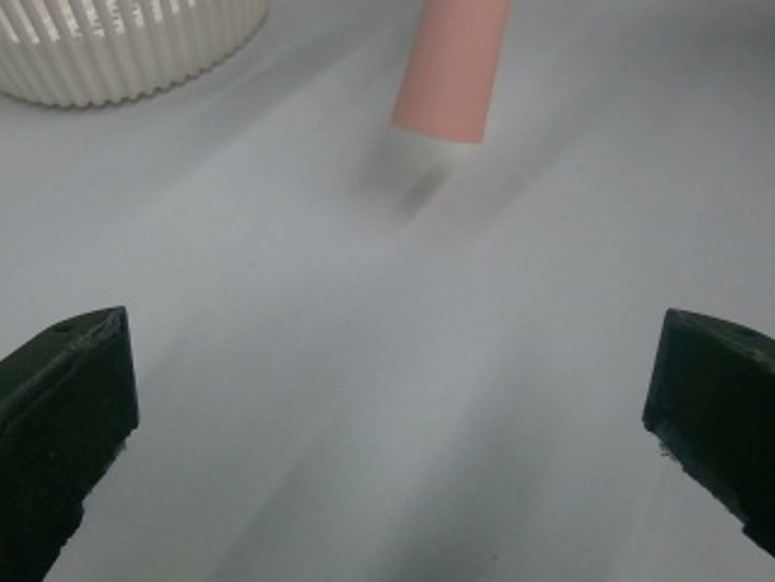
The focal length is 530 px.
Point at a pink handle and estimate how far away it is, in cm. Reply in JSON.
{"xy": [441, 107], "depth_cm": 15.8}
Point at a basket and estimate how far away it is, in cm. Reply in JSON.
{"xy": [66, 54], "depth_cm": 20.0}
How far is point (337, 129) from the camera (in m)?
0.219
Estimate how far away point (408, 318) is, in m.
0.165
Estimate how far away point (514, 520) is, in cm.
13.0
